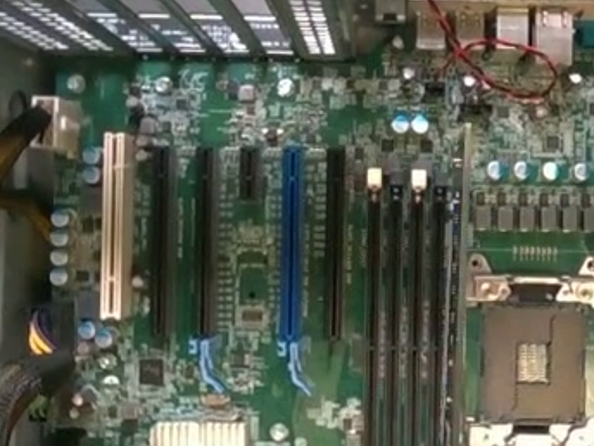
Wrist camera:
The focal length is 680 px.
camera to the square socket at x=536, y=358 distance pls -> 0.316 m
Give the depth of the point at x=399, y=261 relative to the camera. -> 0.322 m
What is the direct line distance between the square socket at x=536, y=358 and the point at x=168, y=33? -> 0.224 m
